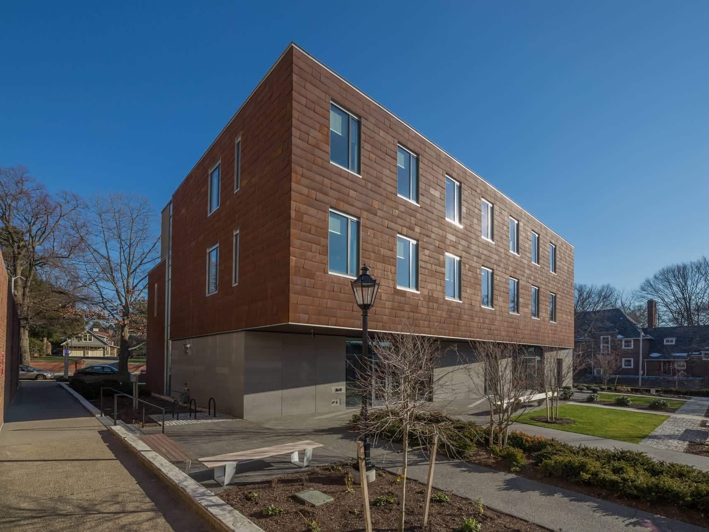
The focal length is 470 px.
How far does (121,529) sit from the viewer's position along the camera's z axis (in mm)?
5615

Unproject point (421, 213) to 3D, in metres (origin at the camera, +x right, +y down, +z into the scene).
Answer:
(2.40, -1.86, 16.67)

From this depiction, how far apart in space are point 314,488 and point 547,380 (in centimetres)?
1203

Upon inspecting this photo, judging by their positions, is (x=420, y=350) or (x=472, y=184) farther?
(x=472, y=184)

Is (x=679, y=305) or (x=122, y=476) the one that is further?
(x=679, y=305)

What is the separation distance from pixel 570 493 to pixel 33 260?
3850 cm

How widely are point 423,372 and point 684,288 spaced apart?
2487 inches

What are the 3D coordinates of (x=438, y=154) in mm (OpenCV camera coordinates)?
(3238, -4273, 17967)

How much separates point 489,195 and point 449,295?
604 centimetres

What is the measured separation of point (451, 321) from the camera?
17.9 metres

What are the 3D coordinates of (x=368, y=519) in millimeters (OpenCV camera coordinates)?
(141, 2616, 4820)

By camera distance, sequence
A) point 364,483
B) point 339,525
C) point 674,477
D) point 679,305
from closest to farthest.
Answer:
point 364,483, point 339,525, point 674,477, point 679,305

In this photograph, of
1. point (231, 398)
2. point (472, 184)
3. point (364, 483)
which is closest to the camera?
point (364, 483)

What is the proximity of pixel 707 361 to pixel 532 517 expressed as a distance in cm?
4967

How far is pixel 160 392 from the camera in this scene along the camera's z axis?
2363cm

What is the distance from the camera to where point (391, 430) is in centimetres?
1094

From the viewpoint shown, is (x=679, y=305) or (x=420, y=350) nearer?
(x=420, y=350)

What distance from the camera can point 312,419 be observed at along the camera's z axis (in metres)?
14.4

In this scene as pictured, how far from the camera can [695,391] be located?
2974cm

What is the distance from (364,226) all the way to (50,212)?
3048 centimetres

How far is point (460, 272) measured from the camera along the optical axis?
18.8 m

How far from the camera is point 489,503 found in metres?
6.81

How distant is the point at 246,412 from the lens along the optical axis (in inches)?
561
